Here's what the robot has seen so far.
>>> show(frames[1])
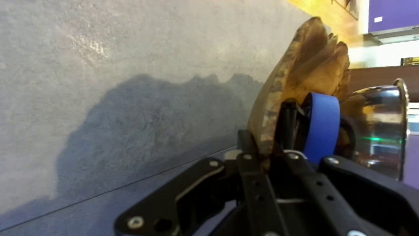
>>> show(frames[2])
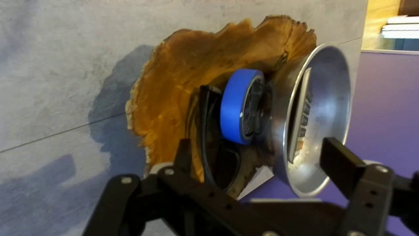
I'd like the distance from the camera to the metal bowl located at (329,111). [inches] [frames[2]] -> 14.6
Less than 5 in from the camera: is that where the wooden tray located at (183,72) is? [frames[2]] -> Nope.
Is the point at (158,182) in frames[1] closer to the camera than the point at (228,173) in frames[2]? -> Yep.
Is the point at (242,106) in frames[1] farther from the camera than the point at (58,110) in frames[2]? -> Yep.
